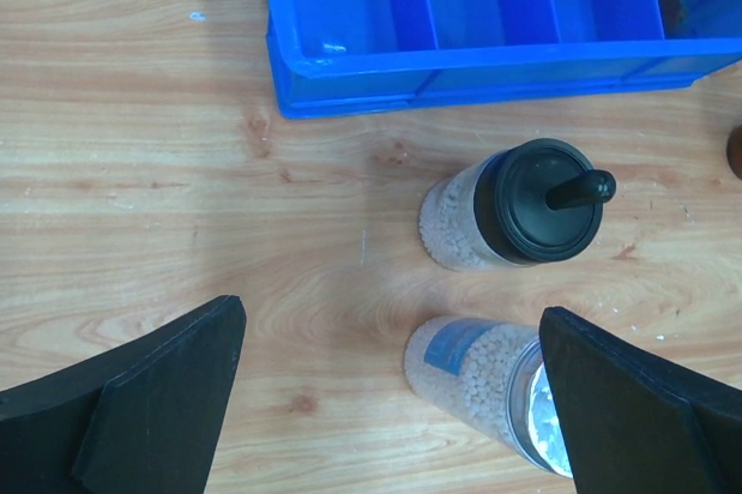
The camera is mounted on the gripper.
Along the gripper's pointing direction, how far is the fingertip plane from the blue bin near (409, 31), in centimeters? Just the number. 23.0
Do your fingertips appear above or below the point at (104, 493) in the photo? above
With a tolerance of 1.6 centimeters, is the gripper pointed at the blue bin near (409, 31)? no
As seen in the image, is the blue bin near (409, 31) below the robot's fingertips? no
